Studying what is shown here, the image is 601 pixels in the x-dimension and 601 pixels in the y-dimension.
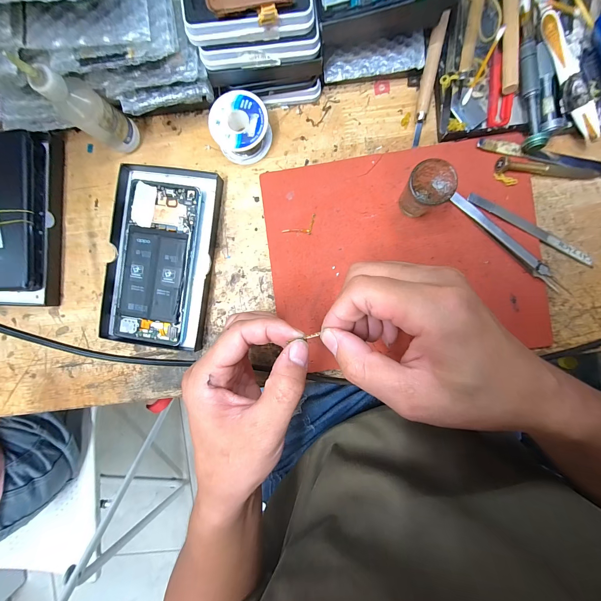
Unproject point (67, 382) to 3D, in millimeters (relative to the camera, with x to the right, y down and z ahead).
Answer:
(-248, 88, 297)

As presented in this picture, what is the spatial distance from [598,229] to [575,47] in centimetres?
17.0

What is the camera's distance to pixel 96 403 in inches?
11.67

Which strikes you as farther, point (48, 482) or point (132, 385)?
point (48, 482)

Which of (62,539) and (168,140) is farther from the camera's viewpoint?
(62,539)

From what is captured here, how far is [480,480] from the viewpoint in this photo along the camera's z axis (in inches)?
9.91

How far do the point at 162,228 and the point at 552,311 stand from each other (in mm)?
388

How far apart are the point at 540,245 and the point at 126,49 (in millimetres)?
382

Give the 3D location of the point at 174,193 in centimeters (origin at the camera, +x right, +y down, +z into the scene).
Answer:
(-12.5, -10.6, 27.4)

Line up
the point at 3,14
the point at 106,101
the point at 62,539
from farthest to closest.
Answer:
the point at 62,539, the point at 106,101, the point at 3,14

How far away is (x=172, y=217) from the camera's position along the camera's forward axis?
10.83 inches

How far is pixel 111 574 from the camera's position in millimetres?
1033

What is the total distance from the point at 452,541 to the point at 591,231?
0.302m

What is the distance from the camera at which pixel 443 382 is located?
141mm

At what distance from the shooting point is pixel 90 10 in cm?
19.1

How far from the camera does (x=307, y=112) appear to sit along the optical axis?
278 mm

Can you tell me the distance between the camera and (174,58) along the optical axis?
8.79 inches

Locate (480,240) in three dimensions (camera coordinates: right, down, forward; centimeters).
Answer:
(17.0, -5.7, 26.2)

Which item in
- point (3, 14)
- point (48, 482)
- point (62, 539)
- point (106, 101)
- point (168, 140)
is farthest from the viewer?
point (62, 539)

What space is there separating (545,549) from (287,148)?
386 millimetres

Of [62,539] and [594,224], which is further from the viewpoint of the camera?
[62,539]

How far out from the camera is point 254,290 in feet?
0.937

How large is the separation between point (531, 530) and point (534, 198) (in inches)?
11.00
